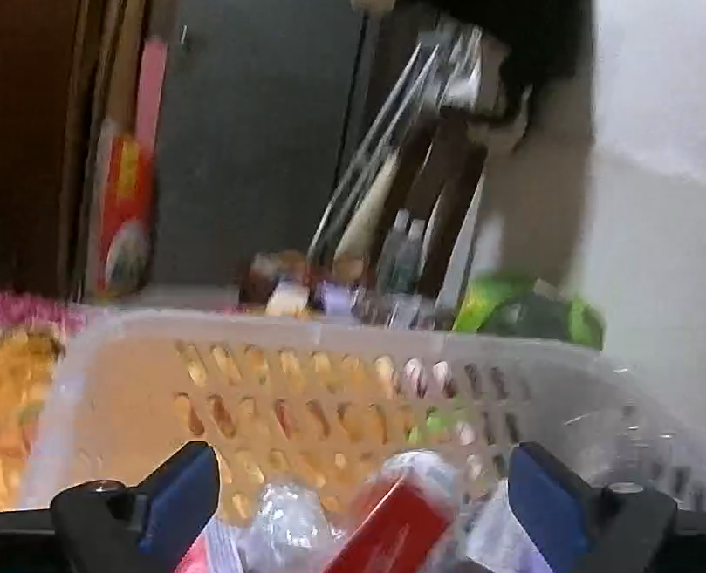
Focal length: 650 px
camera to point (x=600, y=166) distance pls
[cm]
114.9 cm.
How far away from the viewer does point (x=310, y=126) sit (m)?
The camera is 2.610 m from point (x=310, y=126).
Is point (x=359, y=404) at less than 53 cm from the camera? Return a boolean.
true
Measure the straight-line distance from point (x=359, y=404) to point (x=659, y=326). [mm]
Roughly 826 mm.
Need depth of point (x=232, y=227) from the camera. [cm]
263.0 cm.
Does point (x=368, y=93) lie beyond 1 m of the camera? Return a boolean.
true
